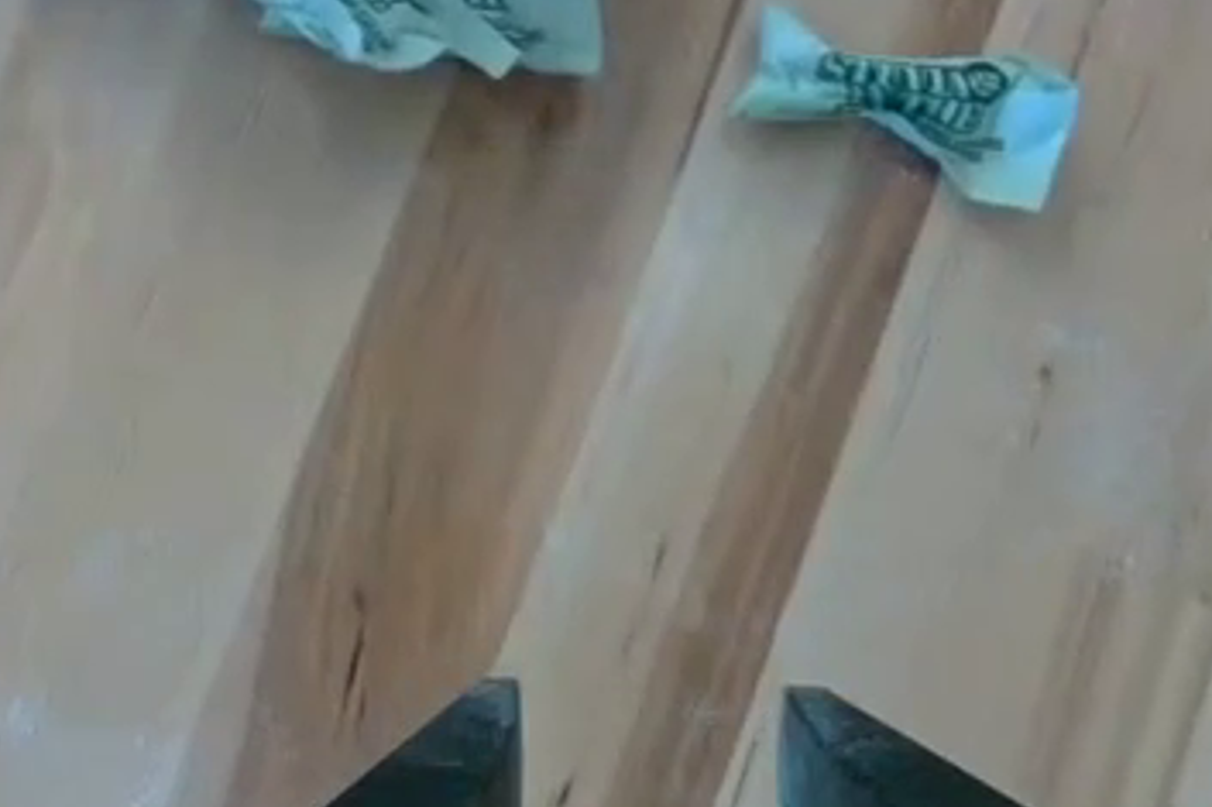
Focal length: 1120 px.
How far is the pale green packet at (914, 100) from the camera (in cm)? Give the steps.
True span ~ 5.6 cm
Edges: (758, 48), (1061, 149)
Apparent span = sqrt((1061 - 758)**2 + (149 - 48)**2) = 319 px
Depth = focal length * true span / apparent span = 1120 * 5.6 / 319 = 19.7 cm
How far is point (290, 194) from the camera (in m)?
0.194
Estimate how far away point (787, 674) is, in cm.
19.7
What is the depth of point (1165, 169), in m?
0.206
